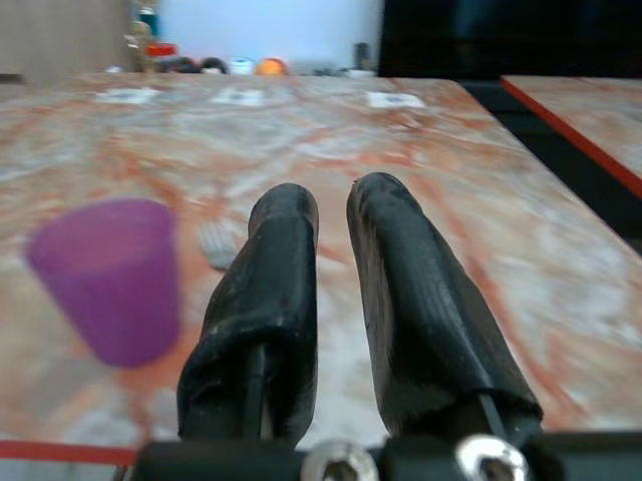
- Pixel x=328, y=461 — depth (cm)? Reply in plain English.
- Maybe 6.2 cm.
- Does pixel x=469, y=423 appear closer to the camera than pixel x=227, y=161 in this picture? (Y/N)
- Y
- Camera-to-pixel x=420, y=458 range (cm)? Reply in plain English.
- Around 6.3 cm.
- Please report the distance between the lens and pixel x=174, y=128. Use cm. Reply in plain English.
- It's 62.3 cm away.
